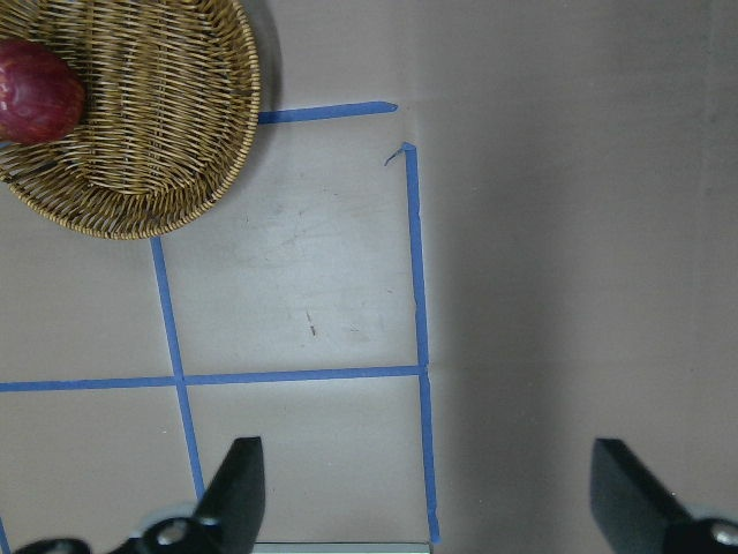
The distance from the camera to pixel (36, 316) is 20.5 in.
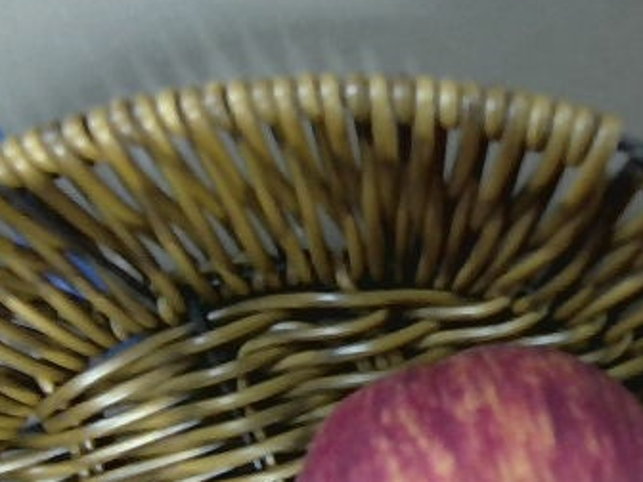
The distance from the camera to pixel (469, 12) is 6.4 in.
